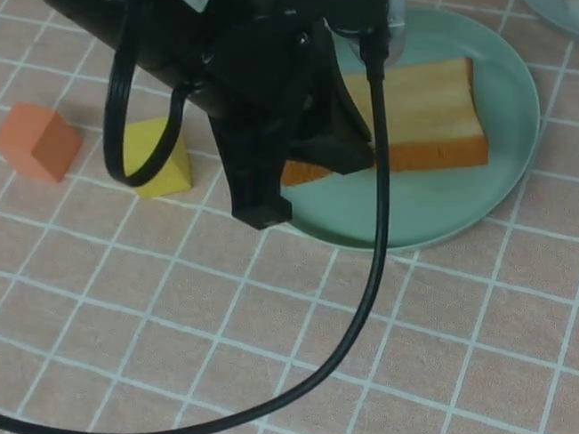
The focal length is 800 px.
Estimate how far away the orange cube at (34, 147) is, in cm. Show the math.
Physical size ≈ 4.9 cm
Edge pixels: (20, 174), (54, 111)
Size in the image = √((54 - 20)² + (174 - 111)²) = 72 px
Depth = focal length · physical size / size in the image = 800 · 4.9 / 72 = 54.4 cm
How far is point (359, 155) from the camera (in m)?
0.410
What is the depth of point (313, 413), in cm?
44.5
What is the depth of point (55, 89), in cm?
59.3
